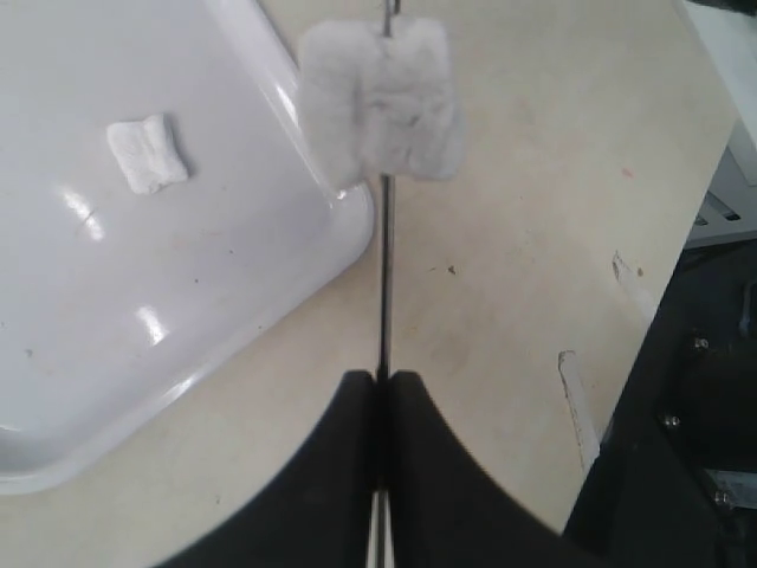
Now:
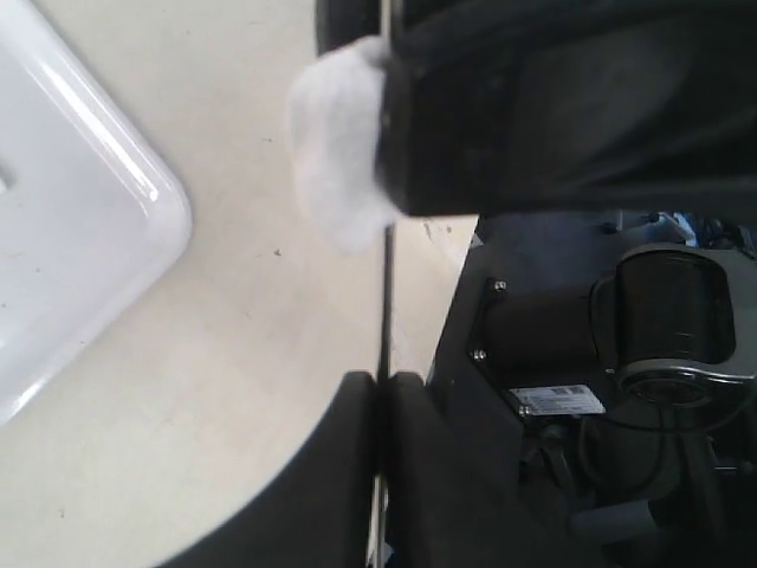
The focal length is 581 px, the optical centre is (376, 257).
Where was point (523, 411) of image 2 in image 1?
[719, 498]
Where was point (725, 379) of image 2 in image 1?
out of view
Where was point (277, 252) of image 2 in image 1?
[451, 269]
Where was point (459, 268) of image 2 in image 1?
[650, 316]
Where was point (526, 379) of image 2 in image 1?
[726, 460]
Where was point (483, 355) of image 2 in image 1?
[676, 422]
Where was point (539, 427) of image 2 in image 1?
[737, 521]
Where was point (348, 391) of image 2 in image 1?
on the gripper
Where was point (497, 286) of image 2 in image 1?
[697, 345]
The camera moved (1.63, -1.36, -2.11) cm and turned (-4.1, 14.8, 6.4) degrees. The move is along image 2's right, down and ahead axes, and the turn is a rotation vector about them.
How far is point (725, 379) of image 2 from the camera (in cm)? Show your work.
Same point in image 1: out of view, so can't triangulate
Depth by eye ≈ 34.8 cm
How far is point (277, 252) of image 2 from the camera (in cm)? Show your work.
Same point in image 1: (451, 269)
Lens distortion: small
Without the rotation = (451, 269) rotated by (4.1, -14.8, -6.4) degrees = (299, 227)
Shift in y = 227 − 252 = -25 px
Pixels from centre = 227 − 257 = -30 px
Depth = (focal length × move down − pixels from centre × move ahead) ÷ shift = (581 × (-1.36) − (-30) × (-2.11)) ÷ (-25) = (-790.16 − 63.3) ÷ (-25) = -853.46 ÷ (-25) = 34.1 cm
